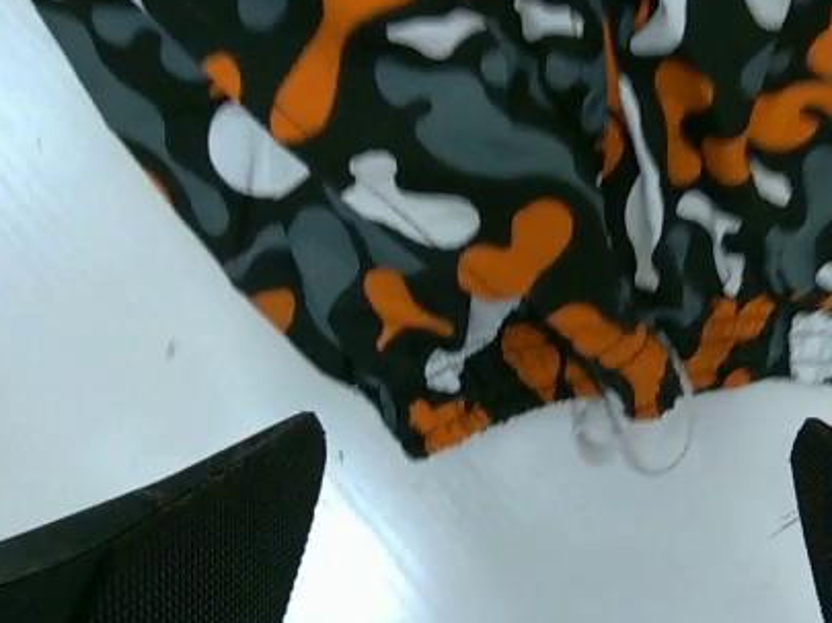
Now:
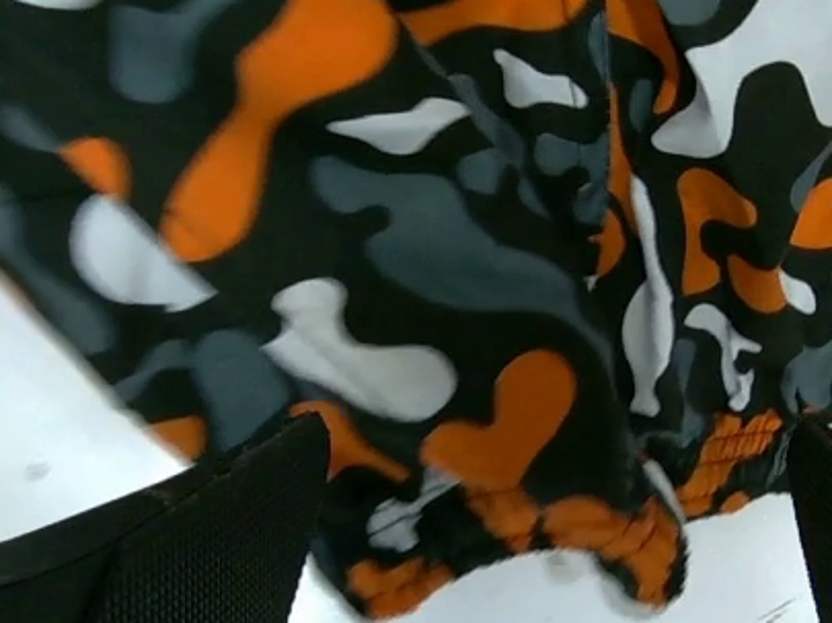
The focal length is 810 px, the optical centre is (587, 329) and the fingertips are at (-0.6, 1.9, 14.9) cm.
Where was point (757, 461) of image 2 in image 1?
[754, 343]
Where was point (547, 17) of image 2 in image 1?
out of view
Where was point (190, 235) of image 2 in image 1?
[289, 124]
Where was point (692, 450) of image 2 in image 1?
[694, 328]
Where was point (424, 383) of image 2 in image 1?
[457, 219]
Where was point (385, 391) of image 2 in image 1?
[427, 225]
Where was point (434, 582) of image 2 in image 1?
[476, 422]
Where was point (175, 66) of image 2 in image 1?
out of view
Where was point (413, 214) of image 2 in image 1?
[450, 103]
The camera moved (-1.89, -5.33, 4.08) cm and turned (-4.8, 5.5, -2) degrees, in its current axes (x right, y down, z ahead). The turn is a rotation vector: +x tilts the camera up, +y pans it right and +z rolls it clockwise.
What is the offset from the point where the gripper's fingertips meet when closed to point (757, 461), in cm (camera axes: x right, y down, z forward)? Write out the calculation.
Same point in image 1: (754, 343)
Lens distortion: small
With the camera's turn undone = (754, 343) rotated by (4.8, -5.5, 2) degrees = (675, 280)
Shift in y = 280 − 461 = -181 px
Pixels from centre = 280 − 329 = -49 px
Depth = (focal length × move down − pixels from centre × move ahead) ÷ shift = (810 × (-5.33) − (-49) × 4.08) ÷ (-181) = (-4317.3 − (-199.92)) ÷ (-181) = -4117.38 ÷ (-181) = 22.7 cm
Right of the camera = (x − centre x) × depth ÷ focal length = (757 − 587) × 22.7 ÷ 810 = 4.8 cm
Down from the camera = (y − centre y) × depth ÷ focal length = (461 − 329) × 22.7 ÷ 810 = 3.7 cm
From the fingertips = (right, down, depth) − fingertips = (4.8, 3.7, 22.7) − (-0.6, 1.9, 14.9) = (5.4, 1.8, 7.8) cm
Between the fingers? no
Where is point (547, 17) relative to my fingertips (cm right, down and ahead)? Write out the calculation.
Same point in image 1: out of view, so can't triangulate
Depth by eye ≈ 17.3 cm
Right of the camera = (x − centre x) × depth ÷ focal length = (547 − 587) × 17.3 ÷ 810 = -0.9 cm
Down from the camera = (y − centre y) × depth ÷ focal length = (17 − 329) × 17.3 ÷ 810 = -6.7 cm
From the fingertips = (right, down, depth) − fingertips = (-0.9, -6.7, 17.3) − (-0.6, 1.9, 14.9) = (-0.3, -8.6, 2.4) cm
Between the fingers? no
